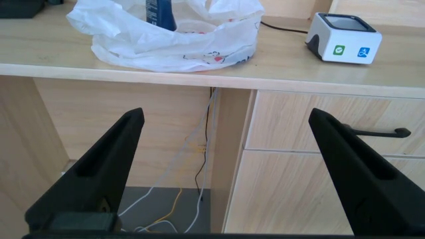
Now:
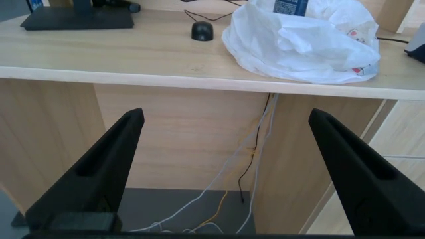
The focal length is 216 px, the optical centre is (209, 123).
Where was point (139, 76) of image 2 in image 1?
out of view
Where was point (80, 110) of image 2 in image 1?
[14, 103]
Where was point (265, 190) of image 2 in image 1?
[213, 188]
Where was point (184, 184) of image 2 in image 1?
[144, 181]
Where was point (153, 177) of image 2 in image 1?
hidden
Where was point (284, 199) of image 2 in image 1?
[217, 197]
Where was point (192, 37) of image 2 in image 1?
hidden
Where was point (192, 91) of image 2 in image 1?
[134, 86]
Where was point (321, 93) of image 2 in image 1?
[176, 83]
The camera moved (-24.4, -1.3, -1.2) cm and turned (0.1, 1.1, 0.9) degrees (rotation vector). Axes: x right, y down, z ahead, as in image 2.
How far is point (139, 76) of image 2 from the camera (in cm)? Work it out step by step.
Match in image 1: out of view, so can't triangulate
Depth by eye ≈ 33.6 cm
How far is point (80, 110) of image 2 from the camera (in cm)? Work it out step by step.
Match in image 1: (14, 103)
Lens distortion: small
Corrected for the turn = (14, 103) rotated by (-0.1, -1.1, -0.9) degrees = (6, 106)
Disparity in x = 6 − 80 = -74 px
Pixels from centre = 6 − 209 = -203 px
Depth = (focal length × move right − pixels from centre × move ahead) ÷ disparity = (216 × (-24.4) − (-203) × (-1.2)) ÷ (-74) = (-5270.4 − 243.6) ÷ (-74) = -5514 ÷ (-74) = 74.5 cm
